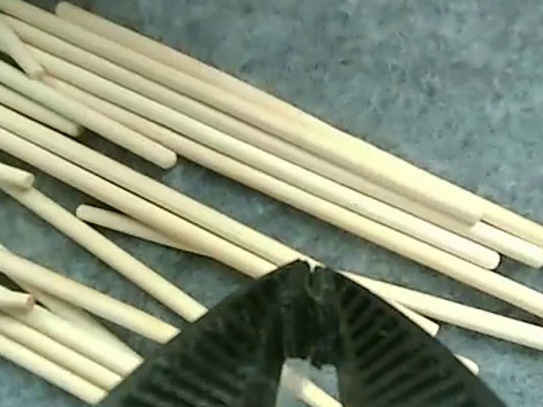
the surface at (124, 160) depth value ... 187 mm
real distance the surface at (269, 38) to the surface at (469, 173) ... 72 mm
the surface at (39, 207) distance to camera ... 187 mm
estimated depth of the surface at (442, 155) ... 168 mm
